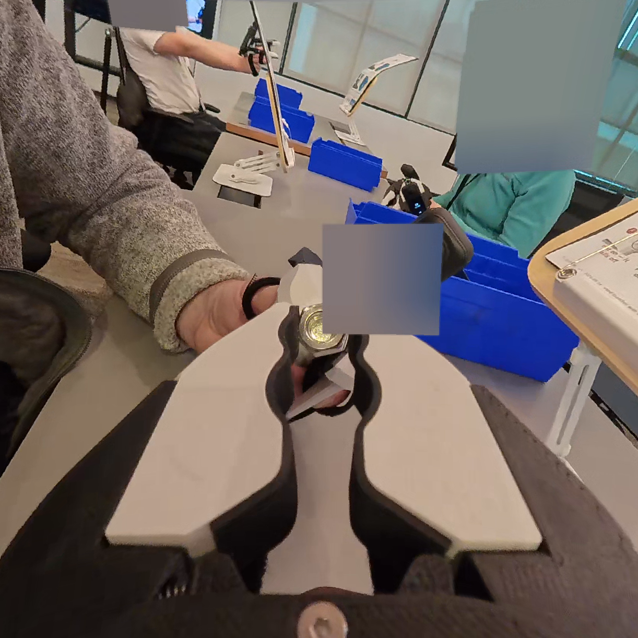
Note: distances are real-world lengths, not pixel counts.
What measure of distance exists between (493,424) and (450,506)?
2.3 cm

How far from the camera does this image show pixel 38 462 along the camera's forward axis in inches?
10.02

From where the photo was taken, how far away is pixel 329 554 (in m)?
0.257

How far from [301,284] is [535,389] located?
0.435 metres

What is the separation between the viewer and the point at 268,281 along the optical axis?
244 mm

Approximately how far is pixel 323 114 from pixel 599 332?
489.6 centimetres

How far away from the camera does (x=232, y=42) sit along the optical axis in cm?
400.0

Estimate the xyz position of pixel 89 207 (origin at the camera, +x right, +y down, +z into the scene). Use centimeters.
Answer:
(-20.1, -9.8, 38.0)

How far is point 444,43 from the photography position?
4.656 metres

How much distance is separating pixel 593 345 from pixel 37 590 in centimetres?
29.7

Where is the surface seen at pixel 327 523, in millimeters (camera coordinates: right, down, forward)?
(7, 137, 274)

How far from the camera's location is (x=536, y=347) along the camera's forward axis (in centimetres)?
49.5

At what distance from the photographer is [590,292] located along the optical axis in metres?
0.264

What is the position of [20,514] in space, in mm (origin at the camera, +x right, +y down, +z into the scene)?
(-161, 107, 227)

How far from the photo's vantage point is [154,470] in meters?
0.073

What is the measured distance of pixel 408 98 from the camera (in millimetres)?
4894
